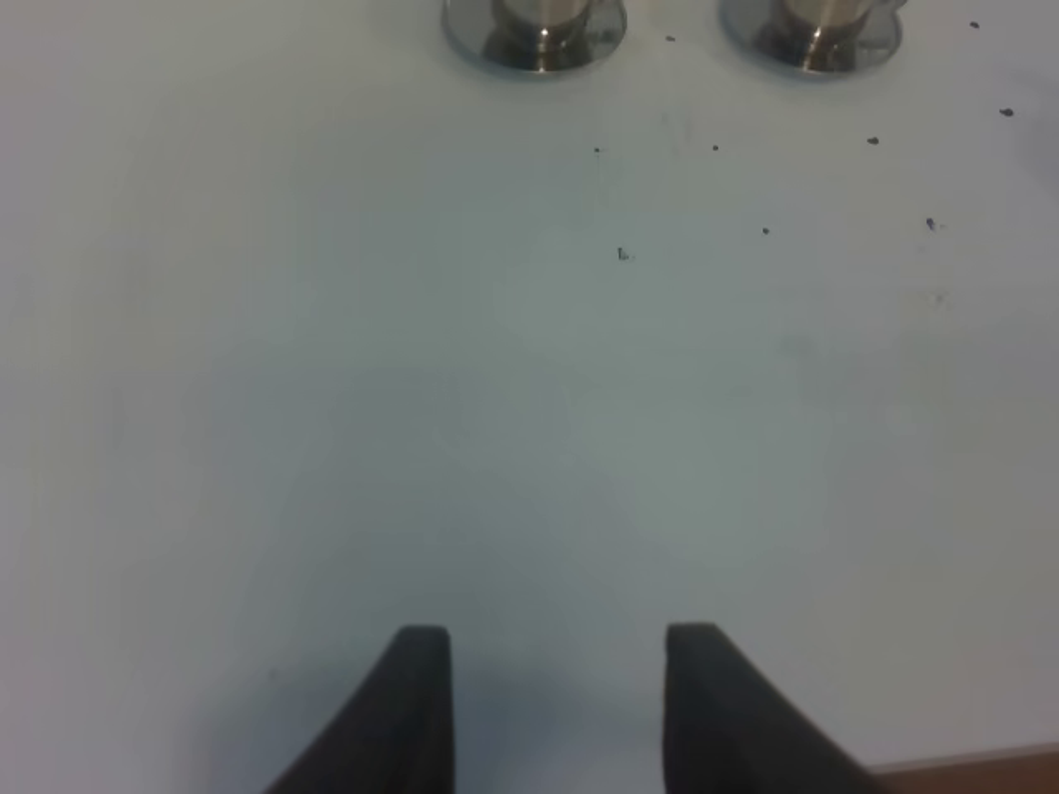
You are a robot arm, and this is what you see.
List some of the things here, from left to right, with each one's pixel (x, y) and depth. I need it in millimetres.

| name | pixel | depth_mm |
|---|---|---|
| shiny metal stand | [530, 37] | 521 |
| shiny metal stand | [766, 28] | 535 |

